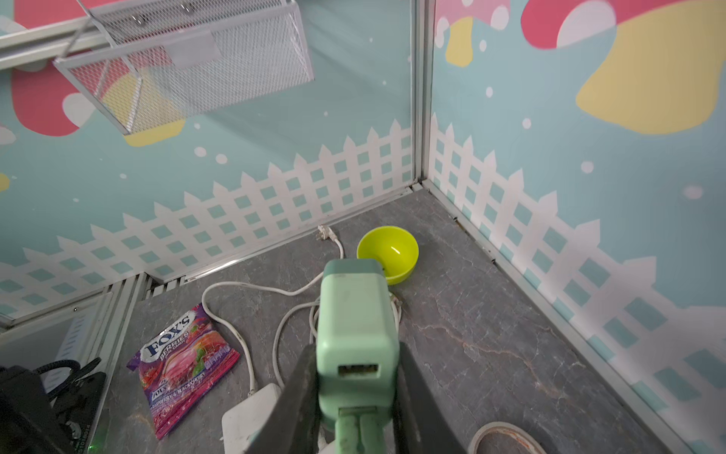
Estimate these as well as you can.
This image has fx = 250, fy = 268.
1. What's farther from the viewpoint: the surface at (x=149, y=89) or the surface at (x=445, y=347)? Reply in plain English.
It's the surface at (x=445, y=347).
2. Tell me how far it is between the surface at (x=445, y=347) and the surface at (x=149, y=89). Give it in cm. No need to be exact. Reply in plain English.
51 centimetres
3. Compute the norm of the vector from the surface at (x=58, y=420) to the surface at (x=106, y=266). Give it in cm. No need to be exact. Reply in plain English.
My estimate is 28 centimetres.
